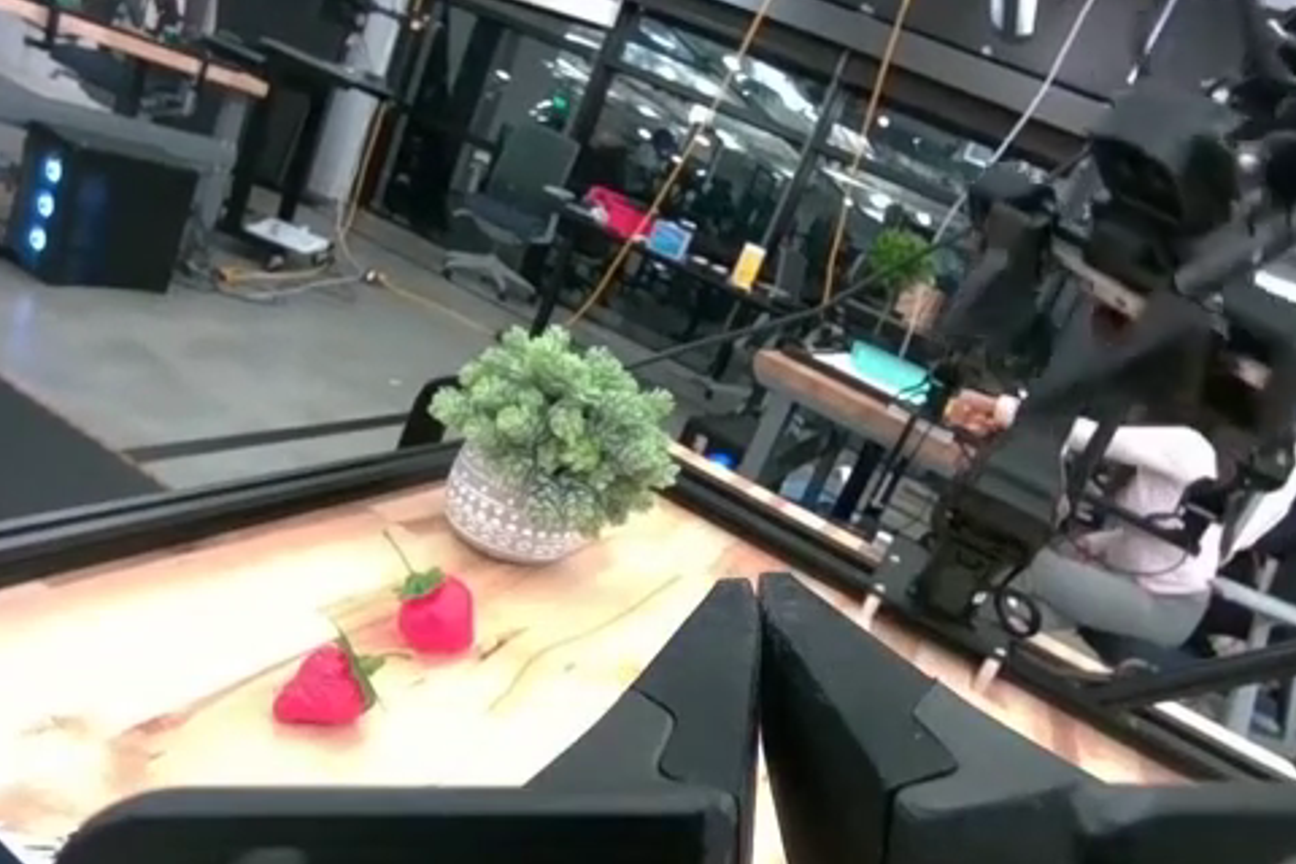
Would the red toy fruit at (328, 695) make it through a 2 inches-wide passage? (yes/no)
yes

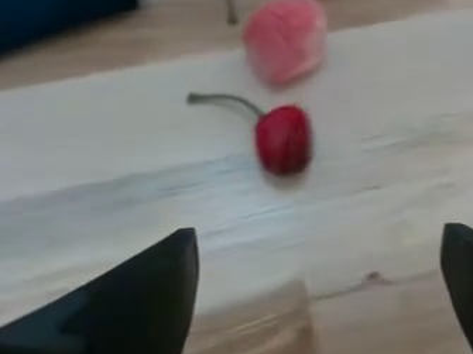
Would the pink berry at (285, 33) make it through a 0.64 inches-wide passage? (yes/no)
no

